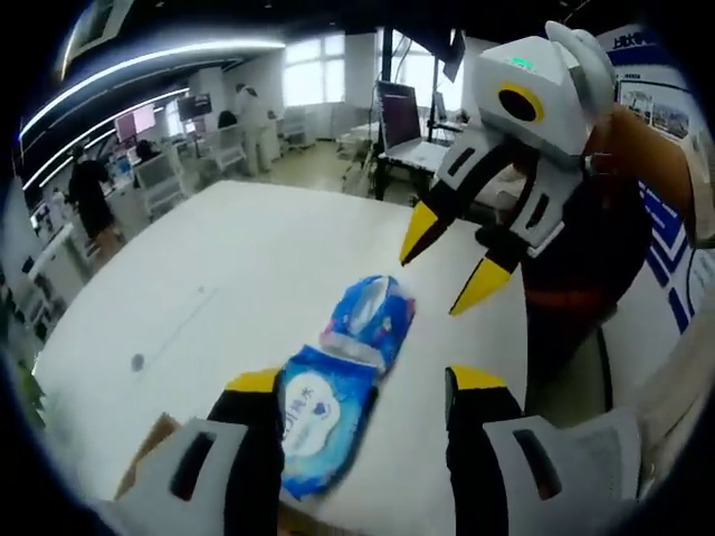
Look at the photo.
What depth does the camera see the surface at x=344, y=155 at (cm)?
The depth is 233.9 centimeters.
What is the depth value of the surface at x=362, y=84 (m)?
Roughly 3.590 meters from the viewpoint.
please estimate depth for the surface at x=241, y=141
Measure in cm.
270.7 centimeters or so.
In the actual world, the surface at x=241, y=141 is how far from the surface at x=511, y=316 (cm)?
Roughly 364.4 centimeters.
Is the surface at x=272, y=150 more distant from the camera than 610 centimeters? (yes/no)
No
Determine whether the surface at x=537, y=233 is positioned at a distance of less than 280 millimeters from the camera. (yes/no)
Yes
